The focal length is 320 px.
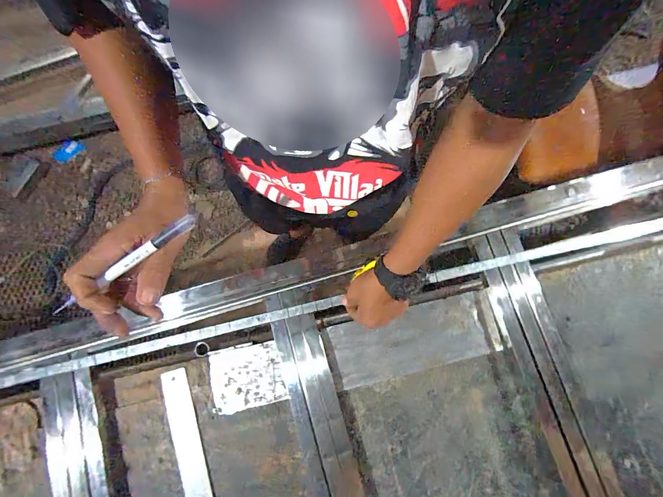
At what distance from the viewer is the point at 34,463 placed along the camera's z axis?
1.763 ft

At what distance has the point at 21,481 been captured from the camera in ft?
1.736

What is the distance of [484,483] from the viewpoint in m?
0.544

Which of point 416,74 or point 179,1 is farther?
point 416,74

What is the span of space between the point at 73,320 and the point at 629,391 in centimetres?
93.8

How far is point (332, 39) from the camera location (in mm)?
217

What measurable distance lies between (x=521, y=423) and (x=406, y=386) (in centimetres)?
20.2

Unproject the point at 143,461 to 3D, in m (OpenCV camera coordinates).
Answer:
(-0.319, 0.360, 0.544)

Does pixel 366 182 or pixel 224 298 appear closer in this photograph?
pixel 366 182

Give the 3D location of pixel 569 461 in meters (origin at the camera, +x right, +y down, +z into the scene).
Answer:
(0.385, 0.343, 0.519)

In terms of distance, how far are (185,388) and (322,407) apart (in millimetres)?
242

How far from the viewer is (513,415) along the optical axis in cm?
55.4

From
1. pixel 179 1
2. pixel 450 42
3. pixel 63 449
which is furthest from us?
pixel 63 449

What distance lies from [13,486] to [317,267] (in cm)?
61.4

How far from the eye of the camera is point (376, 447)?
546 millimetres

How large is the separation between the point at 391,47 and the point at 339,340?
1.539 ft

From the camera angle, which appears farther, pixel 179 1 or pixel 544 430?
pixel 544 430

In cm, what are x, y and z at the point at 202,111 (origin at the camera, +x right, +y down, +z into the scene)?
(-12.2, -12.9, 30.3)

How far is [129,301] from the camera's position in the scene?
0.349 m

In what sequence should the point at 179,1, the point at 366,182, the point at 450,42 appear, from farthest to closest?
the point at 366,182 > the point at 450,42 > the point at 179,1

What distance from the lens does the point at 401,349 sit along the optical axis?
573mm

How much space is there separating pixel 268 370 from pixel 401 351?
0.238 metres

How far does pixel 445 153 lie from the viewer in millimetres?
360
